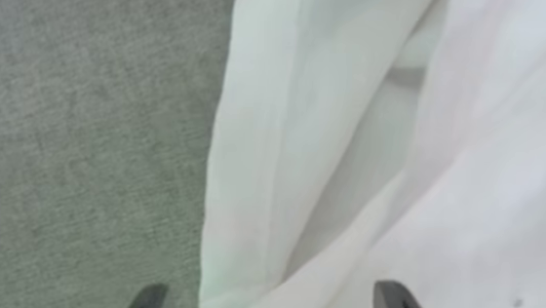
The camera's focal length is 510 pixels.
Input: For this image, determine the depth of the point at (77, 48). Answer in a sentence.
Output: The camera sees the point at (77, 48) at a depth of 16.4 cm.
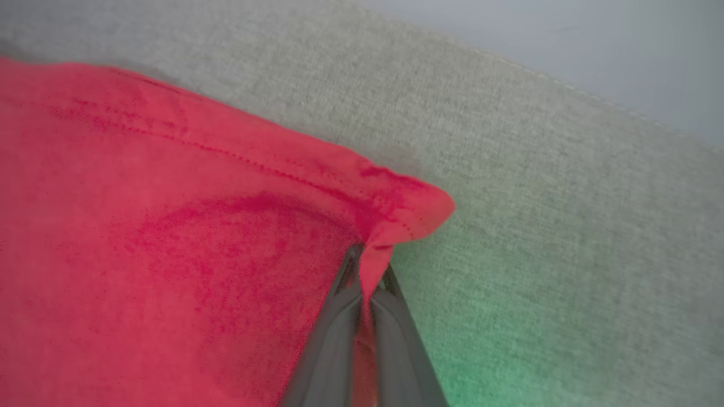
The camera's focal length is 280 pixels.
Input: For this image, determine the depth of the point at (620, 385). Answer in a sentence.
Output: The camera sees the point at (620, 385) at a depth of 11.5 cm.
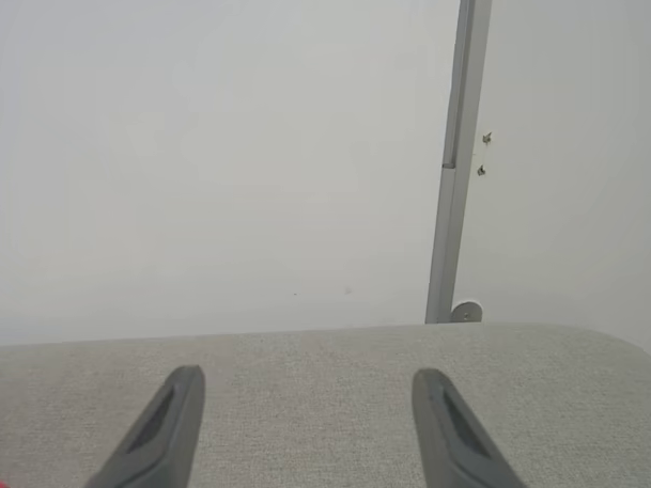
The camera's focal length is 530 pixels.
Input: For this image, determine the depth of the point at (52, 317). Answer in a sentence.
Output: The camera sees the point at (52, 317) at a depth of 60.0 cm.
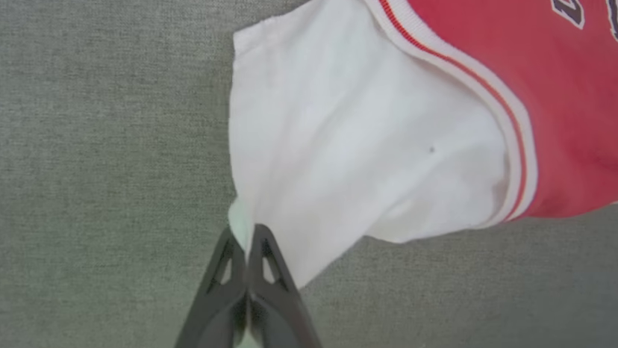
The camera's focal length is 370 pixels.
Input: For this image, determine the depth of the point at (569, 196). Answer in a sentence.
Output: The camera sees the point at (569, 196) at a depth of 18.5 cm.
